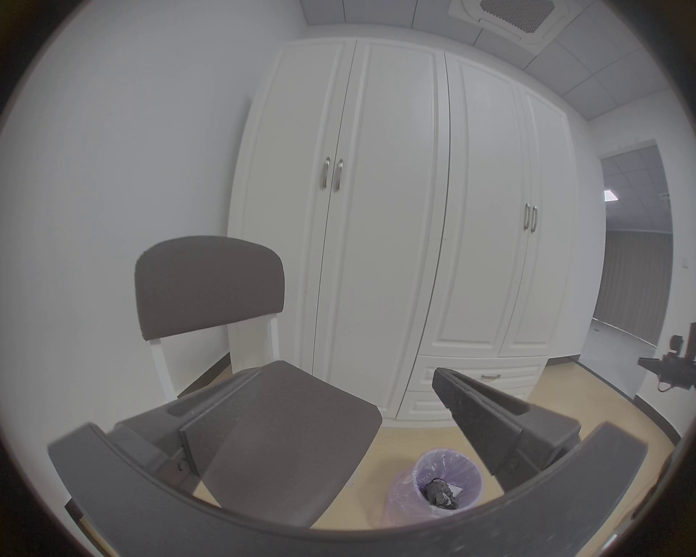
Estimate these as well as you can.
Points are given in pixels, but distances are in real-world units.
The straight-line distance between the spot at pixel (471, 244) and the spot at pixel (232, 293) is 29.6 inches.
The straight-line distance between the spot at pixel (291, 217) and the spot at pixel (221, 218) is 18.9 inches.
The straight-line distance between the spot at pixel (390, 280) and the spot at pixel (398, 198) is 10.9 inches.
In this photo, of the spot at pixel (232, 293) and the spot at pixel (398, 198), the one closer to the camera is the spot at pixel (232, 293).
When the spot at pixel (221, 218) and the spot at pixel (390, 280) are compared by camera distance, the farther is the spot at pixel (221, 218).
